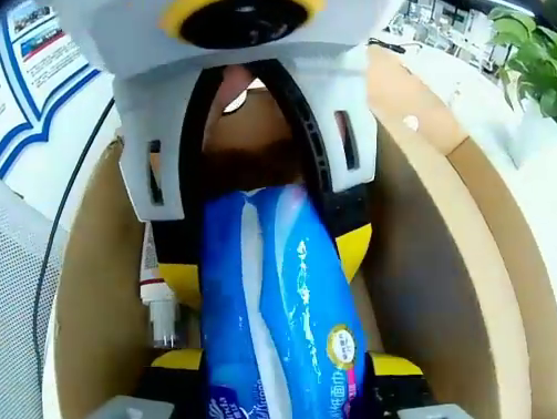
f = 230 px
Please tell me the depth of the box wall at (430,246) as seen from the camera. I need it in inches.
I'd say 3.1 in.

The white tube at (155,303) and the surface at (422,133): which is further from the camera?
I think the surface at (422,133).

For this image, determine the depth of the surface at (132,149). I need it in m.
Around 0.076 m.

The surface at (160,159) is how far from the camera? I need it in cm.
Depth: 8.0 cm.

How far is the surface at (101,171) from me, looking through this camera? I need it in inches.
4.1 in from the camera.

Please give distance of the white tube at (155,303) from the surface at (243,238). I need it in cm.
The distance is about 7.4 cm.

